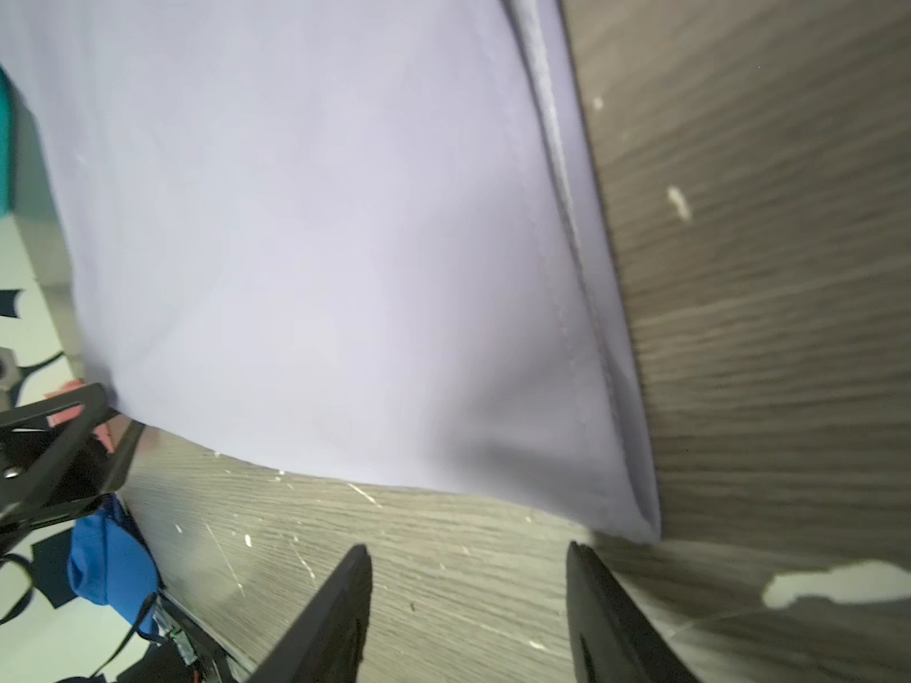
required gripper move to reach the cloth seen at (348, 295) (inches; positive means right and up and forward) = [-1.3, 2.0, 1.5]
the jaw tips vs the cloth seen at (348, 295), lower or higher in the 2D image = lower
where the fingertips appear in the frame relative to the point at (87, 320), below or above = below
